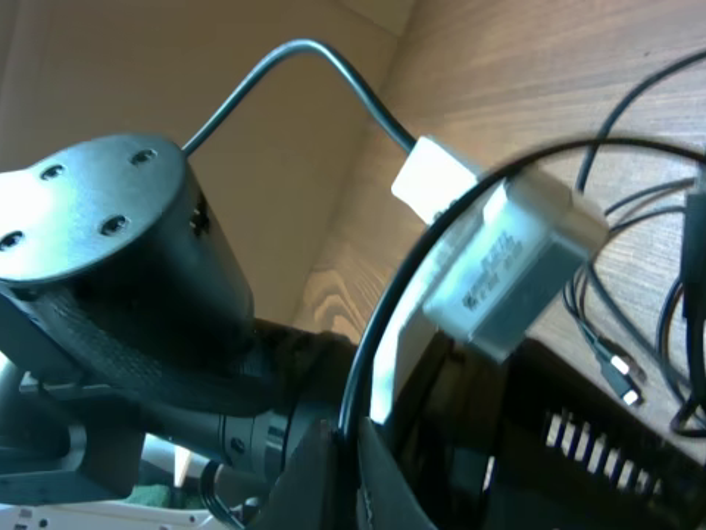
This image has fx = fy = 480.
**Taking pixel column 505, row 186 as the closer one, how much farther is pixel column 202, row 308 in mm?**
about 25 millimetres

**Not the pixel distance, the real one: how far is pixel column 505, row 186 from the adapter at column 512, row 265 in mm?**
about 18 millimetres

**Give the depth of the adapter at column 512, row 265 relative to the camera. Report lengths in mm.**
about 107 millimetres

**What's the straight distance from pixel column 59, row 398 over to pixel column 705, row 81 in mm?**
about 413 millimetres

